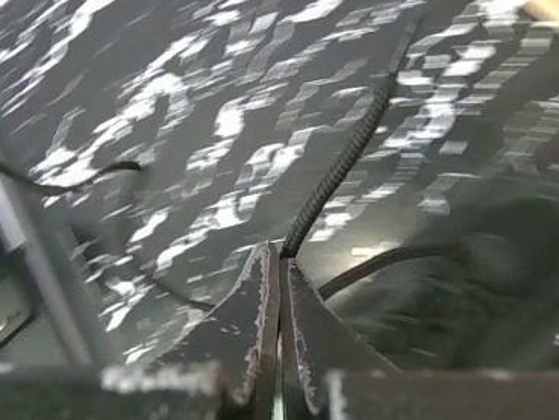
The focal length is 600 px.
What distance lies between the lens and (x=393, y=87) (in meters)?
0.433

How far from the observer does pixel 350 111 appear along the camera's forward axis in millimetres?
446

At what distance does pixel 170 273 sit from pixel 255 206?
8.6 cm

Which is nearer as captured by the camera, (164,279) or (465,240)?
(465,240)

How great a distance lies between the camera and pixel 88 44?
0.574 metres

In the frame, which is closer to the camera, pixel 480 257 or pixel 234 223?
pixel 480 257

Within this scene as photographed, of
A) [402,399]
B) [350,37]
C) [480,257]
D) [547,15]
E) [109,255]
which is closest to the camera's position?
[402,399]

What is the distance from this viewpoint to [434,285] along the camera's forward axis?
309 mm

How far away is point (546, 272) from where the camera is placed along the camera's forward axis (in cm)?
30.5

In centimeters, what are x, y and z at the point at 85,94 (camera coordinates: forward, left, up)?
(55.7, 18.3, 10.9)

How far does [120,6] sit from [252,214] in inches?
10.56

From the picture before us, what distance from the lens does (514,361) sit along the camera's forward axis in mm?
313

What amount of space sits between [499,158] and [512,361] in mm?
143

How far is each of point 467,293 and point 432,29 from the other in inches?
8.85

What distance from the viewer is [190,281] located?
1.512 ft

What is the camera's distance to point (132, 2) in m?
0.567

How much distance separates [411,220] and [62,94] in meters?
0.360

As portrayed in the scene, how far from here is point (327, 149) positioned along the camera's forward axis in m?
0.445

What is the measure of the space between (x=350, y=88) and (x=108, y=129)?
0.740 ft

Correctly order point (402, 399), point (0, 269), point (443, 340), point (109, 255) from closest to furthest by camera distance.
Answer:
point (402, 399) → point (443, 340) → point (109, 255) → point (0, 269)

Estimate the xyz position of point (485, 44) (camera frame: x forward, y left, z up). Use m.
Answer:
(0.419, -0.148, 0.119)

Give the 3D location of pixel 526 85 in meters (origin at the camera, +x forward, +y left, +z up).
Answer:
(0.400, -0.169, 0.085)

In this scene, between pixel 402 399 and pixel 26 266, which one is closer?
pixel 402 399
